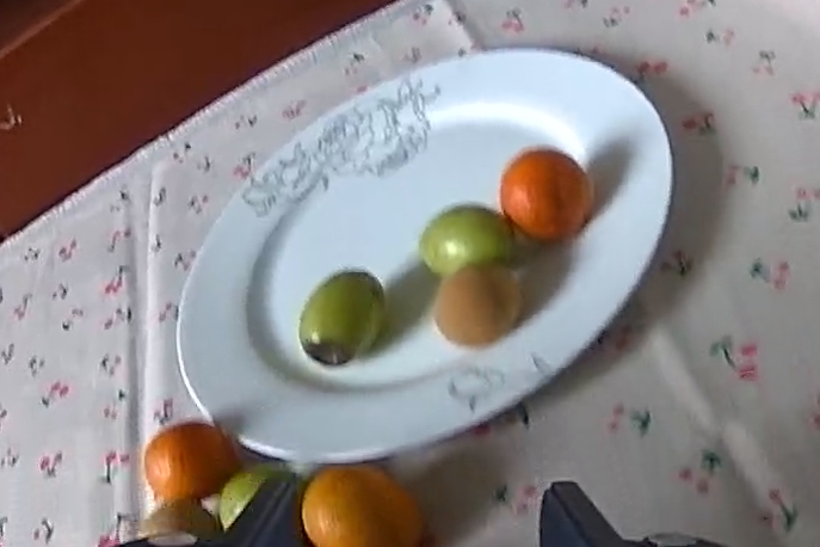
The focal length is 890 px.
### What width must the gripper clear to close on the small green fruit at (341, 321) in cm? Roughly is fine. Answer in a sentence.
The real width of the small green fruit at (341, 321) is roughly 3 cm.

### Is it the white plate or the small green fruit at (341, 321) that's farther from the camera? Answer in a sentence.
Between the white plate and the small green fruit at (341, 321), the greater distance from the camera belongs to the white plate.

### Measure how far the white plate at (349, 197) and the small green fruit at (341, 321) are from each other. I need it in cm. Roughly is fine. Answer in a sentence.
Measured in 3D, the distance from the white plate at (349, 197) to the small green fruit at (341, 321) is 9 cm.

